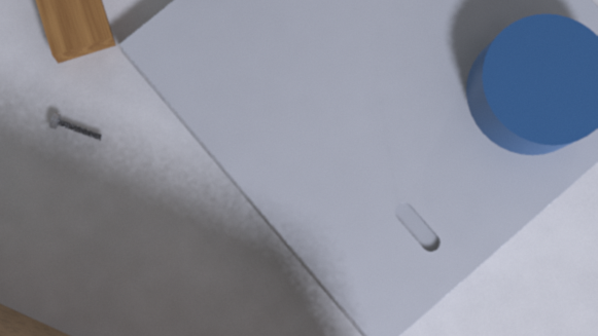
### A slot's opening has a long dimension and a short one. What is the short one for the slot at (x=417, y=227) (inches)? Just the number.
0.3

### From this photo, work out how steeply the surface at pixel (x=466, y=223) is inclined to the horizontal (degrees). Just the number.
0

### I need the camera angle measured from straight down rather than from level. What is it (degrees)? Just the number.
8

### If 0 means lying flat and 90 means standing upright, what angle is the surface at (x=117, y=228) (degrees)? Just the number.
0

